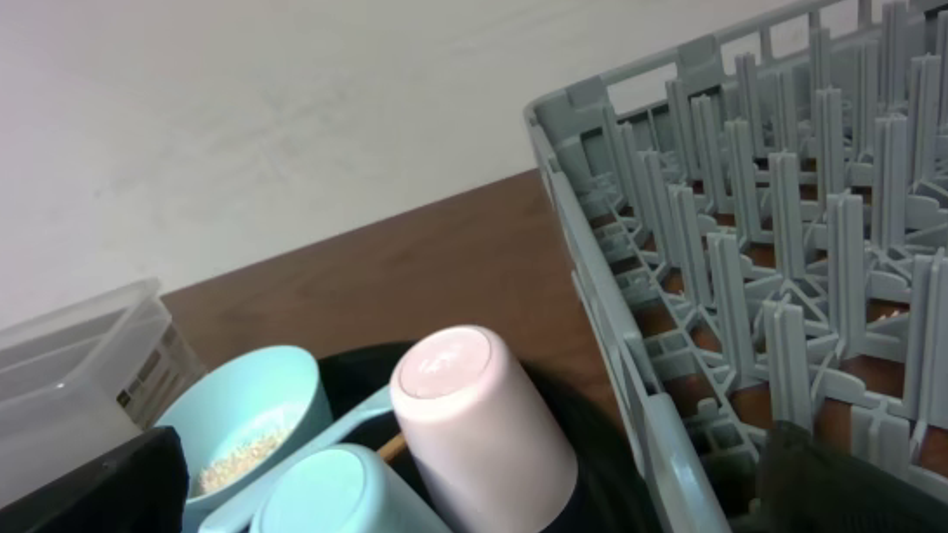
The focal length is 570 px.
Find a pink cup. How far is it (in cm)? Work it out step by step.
Pixel: (495, 457)
Opposite edges: (421, 340), (536, 532)
Span in pixels = sqrt((536 - 421)**2 + (532 - 340)**2) = 224 px
Actual span ~ 10.3 cm
Depth = focal length * actual span / span in pixels = 570 * 10.3 / 224 = 26.2 cm
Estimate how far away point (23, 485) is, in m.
0.388
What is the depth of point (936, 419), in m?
0.227
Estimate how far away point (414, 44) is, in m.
0.538
